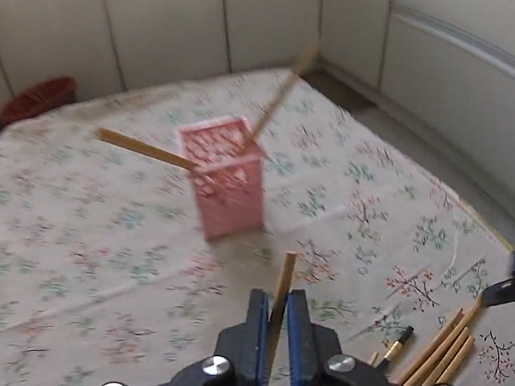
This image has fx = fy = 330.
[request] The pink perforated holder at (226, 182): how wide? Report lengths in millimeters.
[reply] 66
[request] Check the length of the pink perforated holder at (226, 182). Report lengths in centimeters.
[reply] 12.2
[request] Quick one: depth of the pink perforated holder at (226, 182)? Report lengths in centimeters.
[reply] 30.6
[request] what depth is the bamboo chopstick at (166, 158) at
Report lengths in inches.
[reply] 9.9
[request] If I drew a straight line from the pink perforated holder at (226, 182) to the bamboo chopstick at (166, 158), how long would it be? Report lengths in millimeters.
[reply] 70
